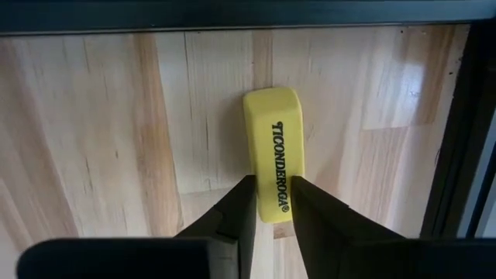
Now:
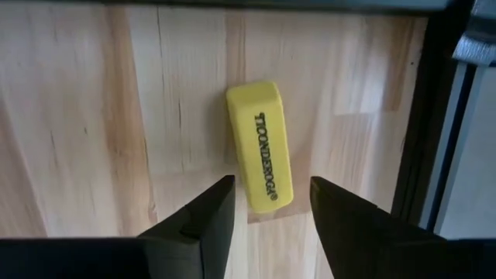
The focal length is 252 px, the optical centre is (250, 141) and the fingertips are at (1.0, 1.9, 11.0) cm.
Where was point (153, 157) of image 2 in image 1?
[181, 179]
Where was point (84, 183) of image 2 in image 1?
[117, 205]
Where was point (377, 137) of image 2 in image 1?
[409, 151]
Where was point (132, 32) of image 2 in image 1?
[159, 56]
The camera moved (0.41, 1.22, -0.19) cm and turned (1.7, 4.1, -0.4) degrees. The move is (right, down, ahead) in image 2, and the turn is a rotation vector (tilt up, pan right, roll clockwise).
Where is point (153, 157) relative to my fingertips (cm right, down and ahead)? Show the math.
Same point in image 1: (181, 179)
Lens distortion: small
With the camera's turn undone = (181, 179) rotated by (-1.7, -4.1, 0.4) degrees = (160, 187)
Disparity in y = 187 - 157 = 30 px
Pixels from centre = 187 - 141 = 46 px
Depth = (focal length * move down - pixels from centre * move ahead) / disparity = (252 * 1.22 - 46 * (-0.19)) / 30 = (307.44 - (-8.74)) / 30 = 316.18 / 30 = 10.5 cm
Right of the camera = (x - centre x) * depth / focal length = (153 - 250) * 10.5 / 252 = -4.0 cm
Down from the camera = (y - centre y) * depth / focal length = (157 - 141) * 10.5 / 252 = 0.7 cm
Offset = (right, down, depth) - fingertips = (-4.0, 0.7, 10.5) - (1.0, 1.9, 11.0) = (-5.0, -1.2, -0.5) cm
Between the fingers? no
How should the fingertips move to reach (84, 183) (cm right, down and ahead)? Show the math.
Same point in image 1: (117, 205)
Lens distortion: small
With the camera's turn undone = (117, 205) rotated by (-1.7, -4.1, 0.4) degrees = (91, 215)
Disparity in y = 215 - 183 = 32 px
Pixels from centre = 215 - 141 = 74 px
Depth = (focal length * move down - pixels from centre * move ahead) / disparity = (252 * 1.22 - 74 * (-0.19)) / 32 = (307.44 - (-14.06)) / 32 = 321.5 / 32 = 10.0 cm
Right of the camera = (x - centre x) * depth / focal length = (84 - 250) * 10.0 / 252 = -6.6 cm
Down from the camera = (y - centre y) * depth / focal length = (183 - 141) * 10.0 / 252 = 1.7 cm
Offset = (right, down, depth) - fingertips = (-6.6, 1.7, 10.0) - (1.0, 1.9, 11.0) = (-7.6, -0.2, -1.0) cm
Between the fingers? no
